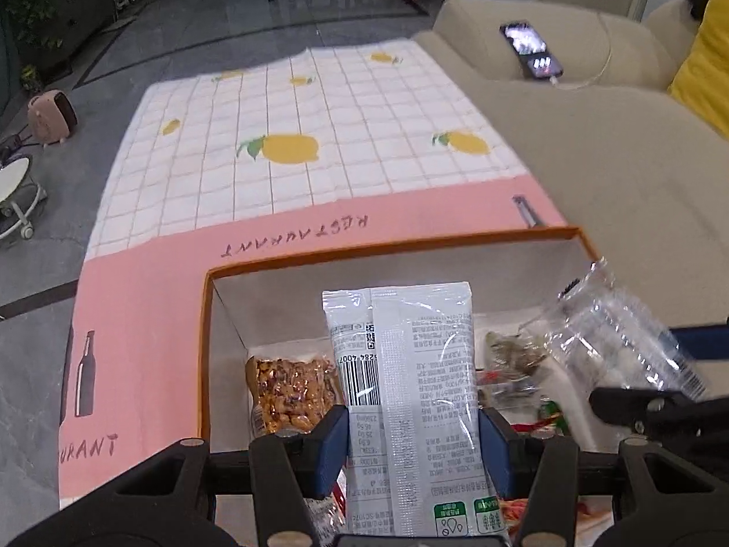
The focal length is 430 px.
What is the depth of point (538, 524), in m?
0.066
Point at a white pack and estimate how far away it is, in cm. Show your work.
Pixel: (424, 331)
Edges: (383, 416), (477, 406)
Size in pixels = √((477 − 383)² + (416 − 406)²) = 95 px
Actual size ≈ 3.4 cm
Depth = focal length × actual size / size in pixels = 430 × 3.4 / 95 = 15.4 cm
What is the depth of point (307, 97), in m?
0.631
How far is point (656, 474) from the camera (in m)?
0.082
